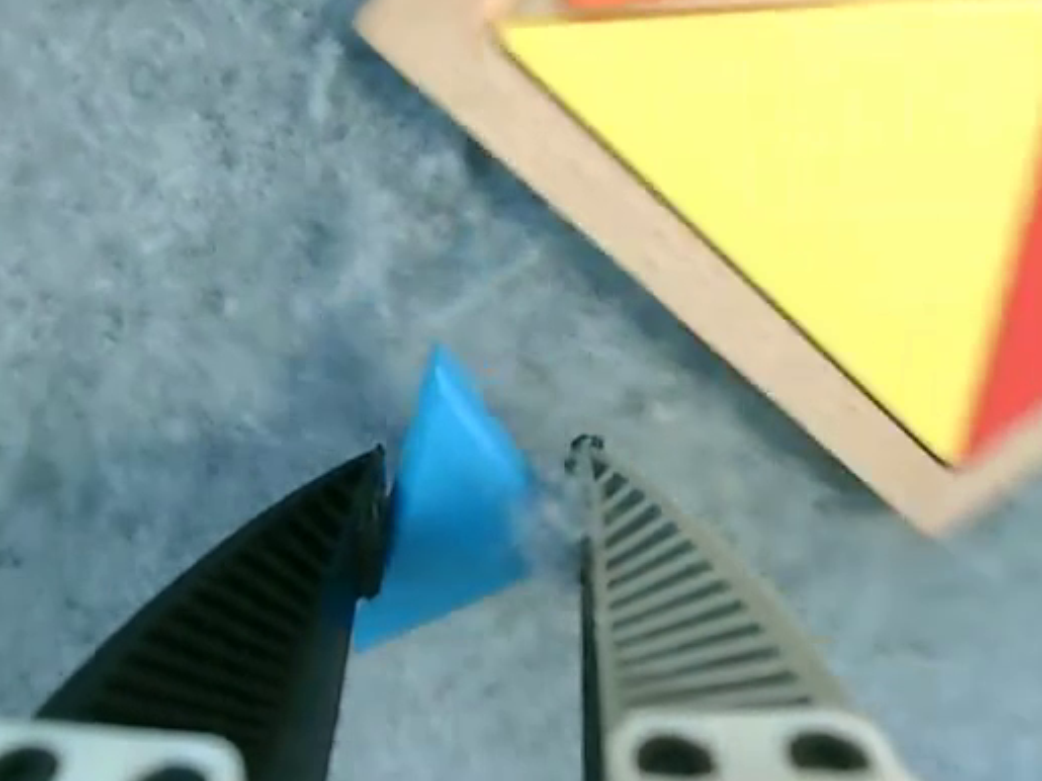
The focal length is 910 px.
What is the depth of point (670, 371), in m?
0.14
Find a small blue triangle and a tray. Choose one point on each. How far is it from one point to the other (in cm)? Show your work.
Small blue triangle: pixel (448, 533), depth ≈ 12.6 cm
Tray: pixel (654, 249), depth ≈ 12.1 cm
Gap in the image plane ≈ 4.7 cm
Depth gap = 12.6 − 12.1 = 0.5 cm
Total distance = √(gap in the image plane² + depth gap²) = √(4.7² + 0.5²) = 4.7 cm
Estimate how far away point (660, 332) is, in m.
0.14
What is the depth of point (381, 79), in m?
0.12
